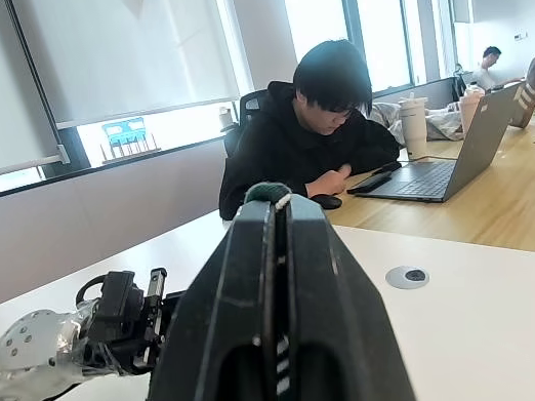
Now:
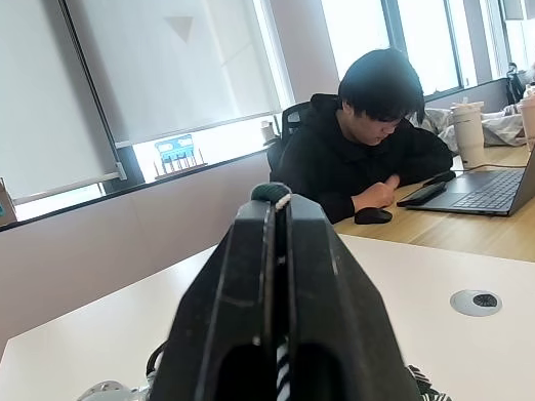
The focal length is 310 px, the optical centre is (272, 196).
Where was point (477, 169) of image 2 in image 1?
[419, 160]
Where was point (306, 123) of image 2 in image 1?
[264, 111]
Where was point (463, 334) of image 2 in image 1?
[394, 306]
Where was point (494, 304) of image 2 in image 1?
[423, 278]
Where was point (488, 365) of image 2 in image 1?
[413, 333]
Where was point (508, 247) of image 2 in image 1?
[440, 229]
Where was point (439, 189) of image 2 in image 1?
[385, 178]
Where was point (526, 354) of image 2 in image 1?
[447, 322]
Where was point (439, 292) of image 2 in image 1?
[376, 269]
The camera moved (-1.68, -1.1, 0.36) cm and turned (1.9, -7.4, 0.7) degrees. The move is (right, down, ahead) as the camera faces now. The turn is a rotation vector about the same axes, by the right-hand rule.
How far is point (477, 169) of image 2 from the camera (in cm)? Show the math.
Match in image 1: (419, 160)
Lens distortion: small
With the camera's turn undone = (419, 160) rotated by (-1.9, 7.4, -0.7) degrees = (470, 166)
Disparity in x = 470 − 477 = -7 px, too small to triangulate
Depth by eye ≈ 104.2 cm
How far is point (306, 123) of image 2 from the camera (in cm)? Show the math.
Match in image 1: (264, 111)
Lens distortion: small
With the camera's turn undone = (264, 111) rotated by (-1.9, 7.4, -0.7) degrees = (303, 121)
Disparity in x = 303 − 306 = -3 px, too small to triangulate
Depth by eye ≈ 101.6 cm
